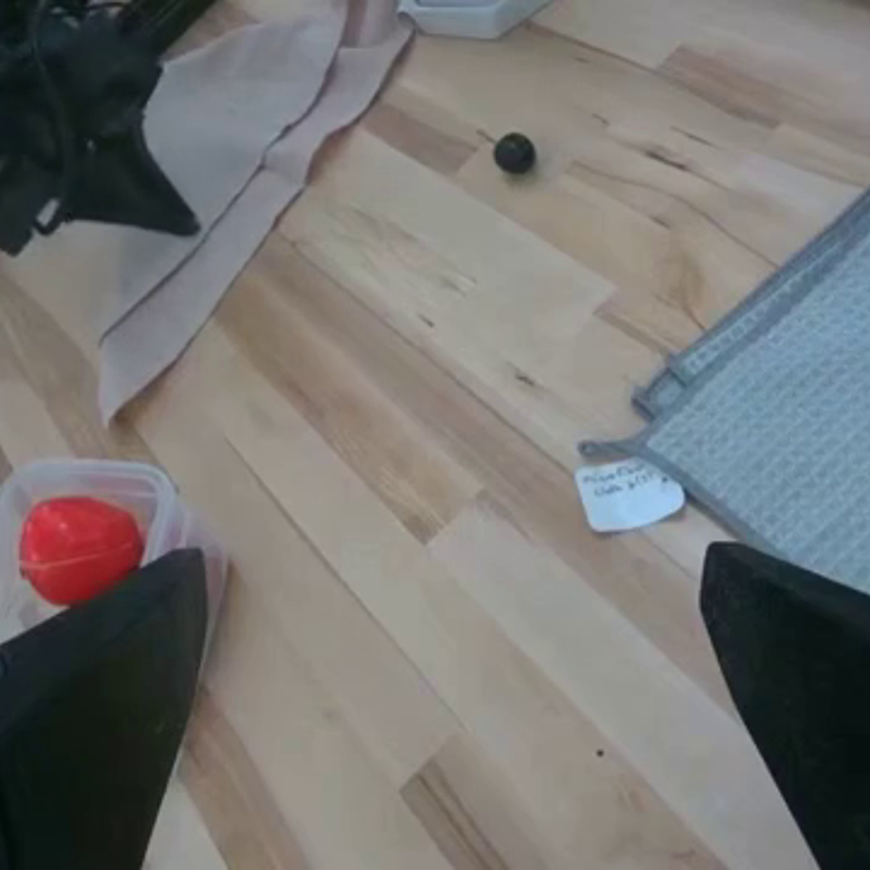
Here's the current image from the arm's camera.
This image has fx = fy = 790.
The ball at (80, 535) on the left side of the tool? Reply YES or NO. YES
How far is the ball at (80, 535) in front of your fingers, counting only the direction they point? Still 27.3 cm.
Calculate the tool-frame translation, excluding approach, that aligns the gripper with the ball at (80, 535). Go 16.9 cm to the left and 13.6 cm down.
